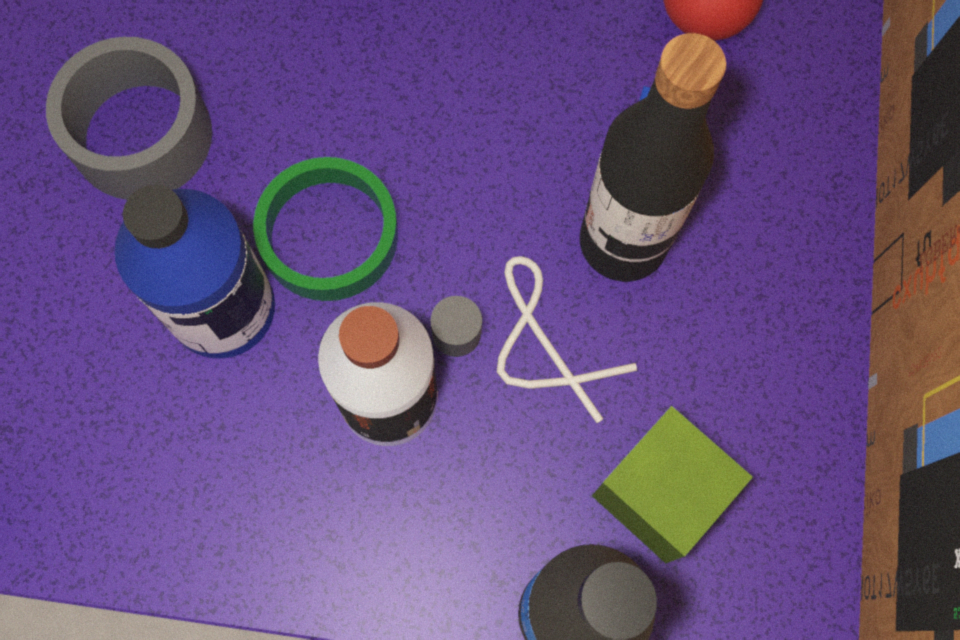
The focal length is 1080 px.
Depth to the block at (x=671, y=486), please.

61.7 cm.

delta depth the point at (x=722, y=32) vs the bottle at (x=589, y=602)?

30.0 cm.

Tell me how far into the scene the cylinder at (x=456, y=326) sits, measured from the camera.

67.4 cm.

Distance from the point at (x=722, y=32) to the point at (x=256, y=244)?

34.2 cm.

